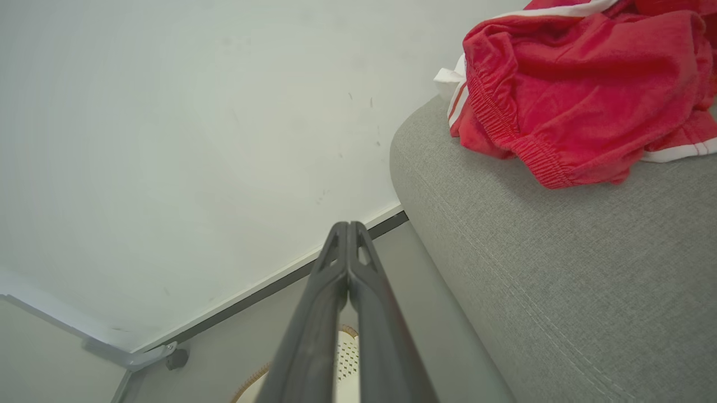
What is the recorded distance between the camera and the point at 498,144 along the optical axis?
0.725 feet

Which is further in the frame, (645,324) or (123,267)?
(123,267)

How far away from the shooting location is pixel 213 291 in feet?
2.74

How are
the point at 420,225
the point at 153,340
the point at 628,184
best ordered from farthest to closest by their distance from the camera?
the point at 153,340, the point at 420,225, the point at 628,184

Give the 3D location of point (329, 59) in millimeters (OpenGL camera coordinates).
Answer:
(-57, 318, -524)

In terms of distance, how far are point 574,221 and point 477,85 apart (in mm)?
131

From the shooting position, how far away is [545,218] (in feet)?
0.67

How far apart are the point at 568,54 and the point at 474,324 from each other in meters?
0.25

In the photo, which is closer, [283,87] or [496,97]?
[496,97]

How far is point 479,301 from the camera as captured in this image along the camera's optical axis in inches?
9.88

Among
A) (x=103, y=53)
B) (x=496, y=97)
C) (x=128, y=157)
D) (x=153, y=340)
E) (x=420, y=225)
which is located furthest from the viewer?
(x=153, y=340)

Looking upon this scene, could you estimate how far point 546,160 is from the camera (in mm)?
182

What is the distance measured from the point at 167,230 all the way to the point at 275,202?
29.4cm

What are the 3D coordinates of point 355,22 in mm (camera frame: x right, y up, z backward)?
(-5, 371, -495)

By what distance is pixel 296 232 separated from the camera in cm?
75.0

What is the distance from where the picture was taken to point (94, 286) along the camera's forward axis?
762 mm

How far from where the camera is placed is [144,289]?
796 mm

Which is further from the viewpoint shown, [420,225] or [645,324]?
[420,225]

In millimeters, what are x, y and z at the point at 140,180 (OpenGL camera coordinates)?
(-499, 97, -609)

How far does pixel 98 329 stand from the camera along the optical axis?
2.752 ft

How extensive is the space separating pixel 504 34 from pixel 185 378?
109.6cm

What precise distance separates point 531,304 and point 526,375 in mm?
58

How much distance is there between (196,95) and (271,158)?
18.5 centimetres
